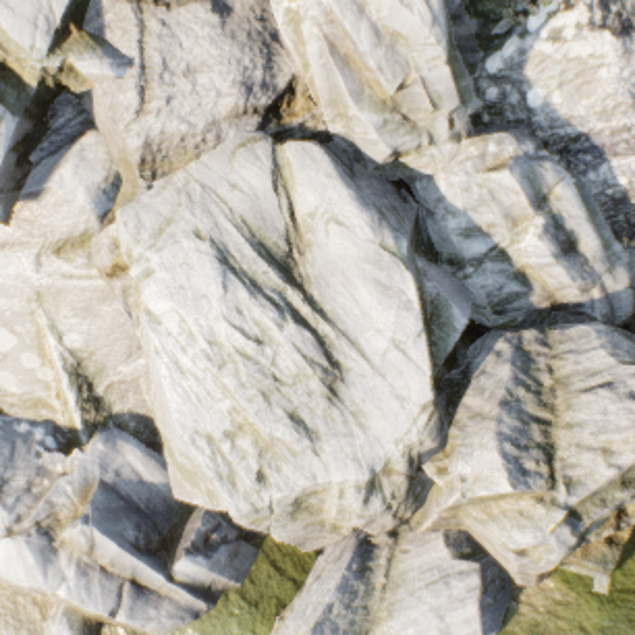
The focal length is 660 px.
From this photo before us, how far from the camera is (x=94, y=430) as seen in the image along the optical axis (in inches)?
470

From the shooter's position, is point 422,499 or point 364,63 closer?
point 364,63

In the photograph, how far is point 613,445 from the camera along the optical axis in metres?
9.46

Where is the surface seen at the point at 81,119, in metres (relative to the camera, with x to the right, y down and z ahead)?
(-4.07, -3.39, 10.99)

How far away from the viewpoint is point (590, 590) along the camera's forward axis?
10430mm

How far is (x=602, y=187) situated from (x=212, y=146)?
633 cm

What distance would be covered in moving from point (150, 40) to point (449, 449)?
26.0 feet

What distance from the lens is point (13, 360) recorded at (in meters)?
11.6

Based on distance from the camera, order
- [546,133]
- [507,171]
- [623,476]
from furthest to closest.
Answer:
[546,133]
[507,171]
[623,476]

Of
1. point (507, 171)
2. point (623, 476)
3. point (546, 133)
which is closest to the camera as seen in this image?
point (623, 476)

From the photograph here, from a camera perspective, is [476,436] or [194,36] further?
[194,36]

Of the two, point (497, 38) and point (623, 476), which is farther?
point (497, 38)

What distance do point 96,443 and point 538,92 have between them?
30.8 ft

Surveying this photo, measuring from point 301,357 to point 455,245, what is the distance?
310 centimetres

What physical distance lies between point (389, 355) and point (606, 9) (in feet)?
19.7

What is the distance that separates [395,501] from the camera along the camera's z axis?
1104 cm

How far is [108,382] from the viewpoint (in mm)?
11811

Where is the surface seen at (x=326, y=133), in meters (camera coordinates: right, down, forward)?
(0.09, -3.01, 11.04)

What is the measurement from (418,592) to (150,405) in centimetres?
554

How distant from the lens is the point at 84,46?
10.3 m

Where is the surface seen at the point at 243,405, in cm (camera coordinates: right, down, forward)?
(-121, 139, 1036)

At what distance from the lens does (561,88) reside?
10838 millimetres

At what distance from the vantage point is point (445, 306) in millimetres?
10408
